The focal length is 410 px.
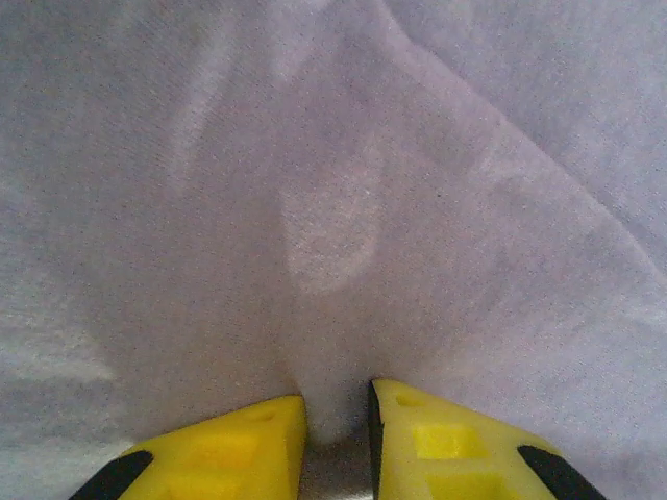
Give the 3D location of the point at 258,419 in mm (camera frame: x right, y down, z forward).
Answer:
(-13, 31, 76)

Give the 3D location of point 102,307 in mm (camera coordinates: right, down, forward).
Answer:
(-44, 11, 80)

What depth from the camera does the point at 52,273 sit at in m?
0.077

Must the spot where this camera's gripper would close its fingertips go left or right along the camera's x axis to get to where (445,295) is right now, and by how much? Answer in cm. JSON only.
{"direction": "right", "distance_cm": 2.4}

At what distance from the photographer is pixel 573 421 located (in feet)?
0.345

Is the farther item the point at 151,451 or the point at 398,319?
the point at 398,319

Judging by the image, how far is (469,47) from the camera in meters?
0.074

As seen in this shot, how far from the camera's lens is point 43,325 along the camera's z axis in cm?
8.0

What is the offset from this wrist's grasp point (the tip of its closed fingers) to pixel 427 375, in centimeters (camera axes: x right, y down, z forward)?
(2.2, -0.6, 0.1)

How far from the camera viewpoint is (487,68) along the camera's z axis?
0.247 feet

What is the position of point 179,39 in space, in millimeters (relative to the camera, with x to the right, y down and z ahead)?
(-25, -35, 68)

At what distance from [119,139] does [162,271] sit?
25mm

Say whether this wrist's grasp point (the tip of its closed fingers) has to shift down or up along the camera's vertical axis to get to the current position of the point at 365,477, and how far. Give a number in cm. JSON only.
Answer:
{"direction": "down", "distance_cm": 2.2}

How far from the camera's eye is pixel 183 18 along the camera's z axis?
67 millimetres

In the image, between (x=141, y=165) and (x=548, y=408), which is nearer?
(x=141, y=165)

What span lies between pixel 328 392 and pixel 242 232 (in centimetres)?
4.2

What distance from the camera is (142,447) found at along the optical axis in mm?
66

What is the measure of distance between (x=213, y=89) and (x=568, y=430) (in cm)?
11.7

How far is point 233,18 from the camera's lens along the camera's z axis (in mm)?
68

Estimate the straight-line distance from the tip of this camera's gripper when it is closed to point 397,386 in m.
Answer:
0.016

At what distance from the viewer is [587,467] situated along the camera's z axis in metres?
0.111

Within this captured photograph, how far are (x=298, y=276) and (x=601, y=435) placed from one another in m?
0.094

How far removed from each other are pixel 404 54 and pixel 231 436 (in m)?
0.074

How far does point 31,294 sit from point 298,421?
0.058 meters
